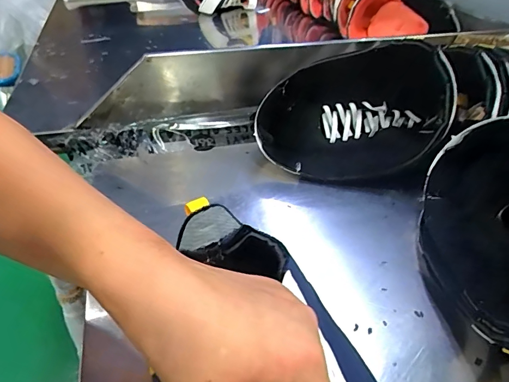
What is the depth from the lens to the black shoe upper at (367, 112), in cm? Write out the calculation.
Edges: (256, 141), (457, 91)
Physical size parallel to the image plane ≈ 24.7 cm
Size in the image = √((457 - 256)² + (141 - 91)²) = 207 px
Focal length ≈ 400 px
Depth = focal length × physical size / size in the image = 400 × 24.7 / 207 = 47.7 cm
